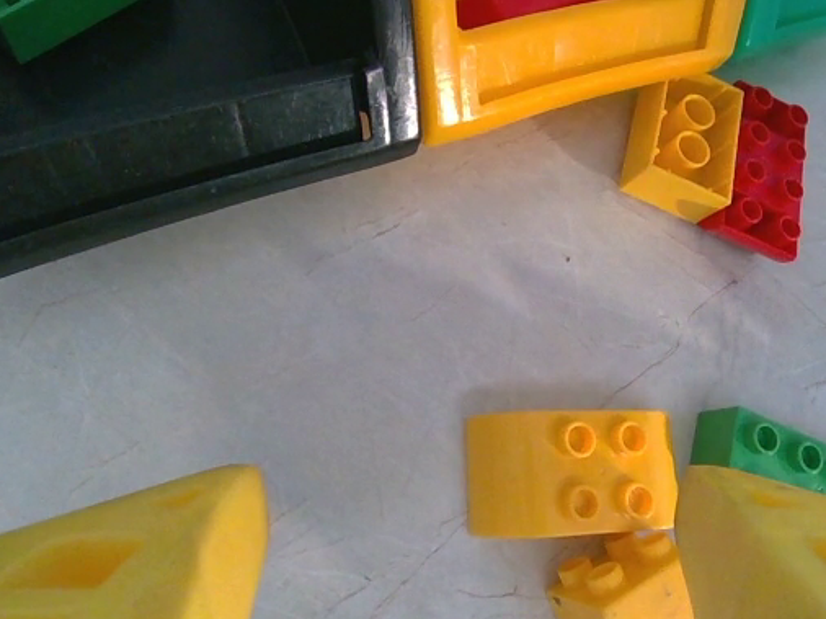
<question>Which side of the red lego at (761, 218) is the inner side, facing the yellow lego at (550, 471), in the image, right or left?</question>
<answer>left</answer>
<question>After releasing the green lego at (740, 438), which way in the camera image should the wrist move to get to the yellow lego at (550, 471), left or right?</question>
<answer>left</answer>
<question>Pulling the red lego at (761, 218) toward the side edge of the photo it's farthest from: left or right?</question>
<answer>left</answer>
